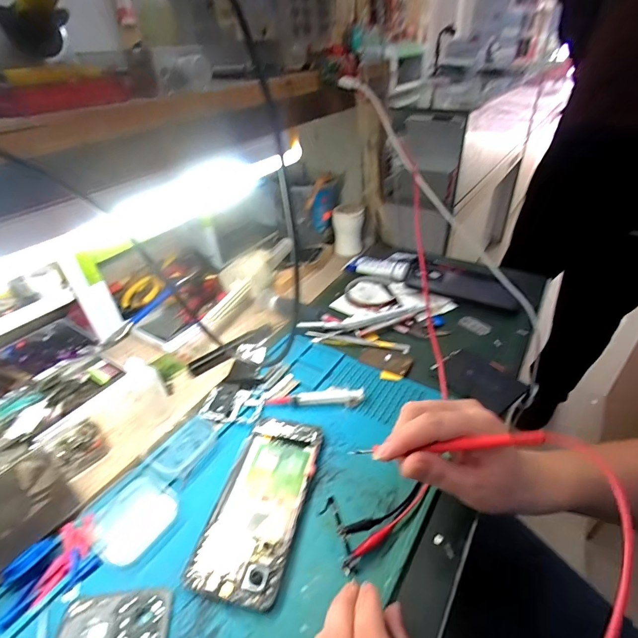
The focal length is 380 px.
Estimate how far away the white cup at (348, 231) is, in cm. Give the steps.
Edge pixels: (348, 204), (348, 258)
Actual span parallel to the image plane ≈ 9.9 cm
Span in the image = 258 - 204 = 54 px
Depth = focal length × actual span / span in the image = 380 × 9.9 / 54 = 69.7 cm
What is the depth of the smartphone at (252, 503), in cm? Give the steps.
Edge pixels: (282, 421), (225, 602)
Actual span parallel to the image plane ≈ 16.7 cm
Span in the image = √((282 - 225)² + (602 - 421)²) = 190 px
Depth = focal length × actual span / span in the image = 380 × 16.7 / 190 = 33.4 cm
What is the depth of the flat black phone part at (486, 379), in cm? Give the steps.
Edge pixels: (446, 357), (518, 399)
Actual span parallel to the image plane ≈ 9.6 cm
Span in the image = √((518 - 446)² + (399 - 357)²) = 83 px
Depth = focal length × actual span / span in the image = 380 × 9.6 / 83 = 44.0 cm
